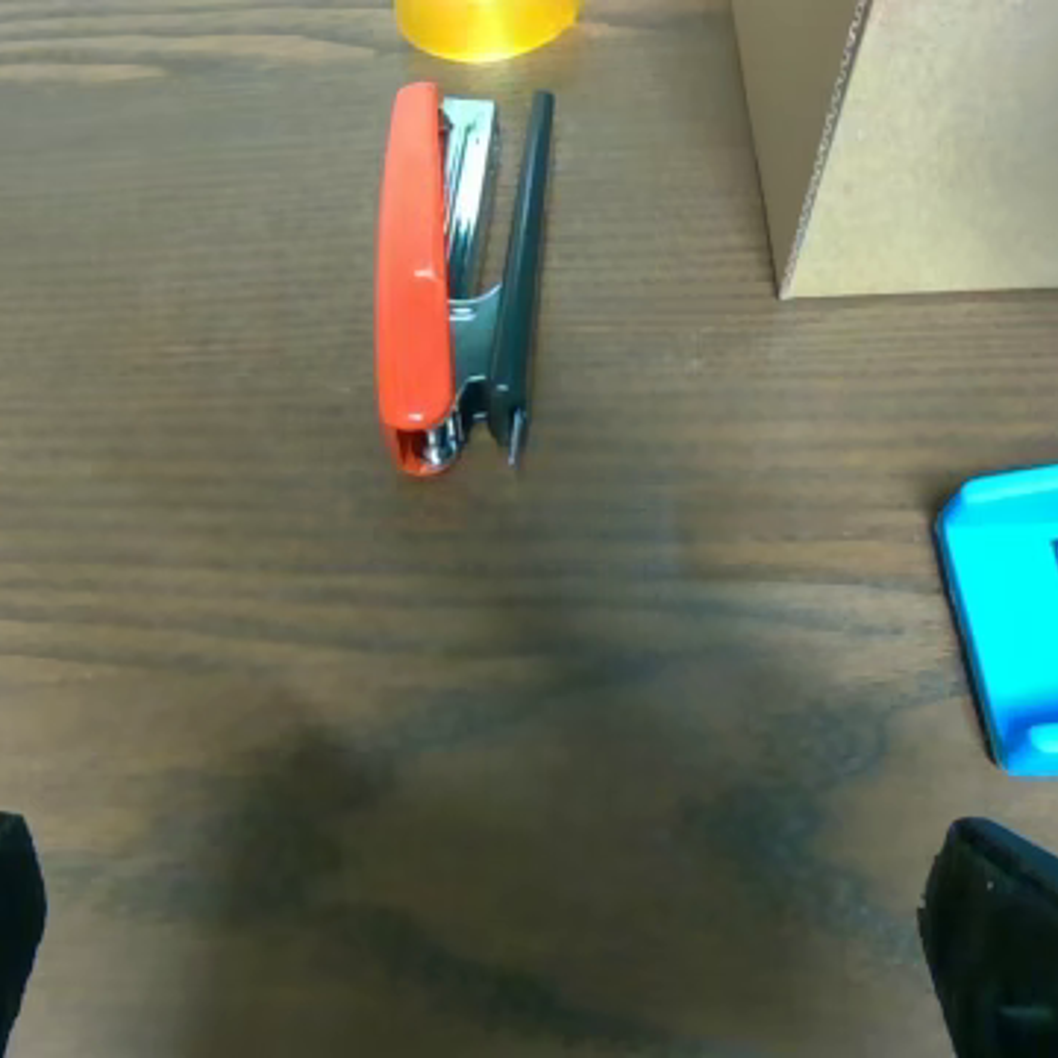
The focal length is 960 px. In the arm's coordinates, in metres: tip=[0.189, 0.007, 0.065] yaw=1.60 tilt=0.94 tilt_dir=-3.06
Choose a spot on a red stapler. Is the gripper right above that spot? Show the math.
Red stapler: at (451, 333)
Where the gripper would land: (503, 934)
Gap right in the image: about -0.009 m
Gap up in the image: about 0.114 m
Image right, in the arm's axes = (cos(yaw), sin(yaw)) = (cos(1.60), sin(1.60)) = (-0.029, 1.000)
Image up, in the arm's axes = (-sin(yaw), cos(yaw)) = (-1.000, -0.029)
Move = gap right * image right + gap up * image up = -0.009 * (-0.029, 1.000) + 0.114 * (-1.000, -0.029) = (-0.114, -0.012) m
Target = tip + move = (0.189, 0.007) + (-0.114, -0.012) = (0.075, -0.005) m
Distance to move = sqrt((-0.114)^2 + (-0.012)^2) = 0.115 m
Lined up (within 0.02 m)? 0.115 >= 0.02, so no
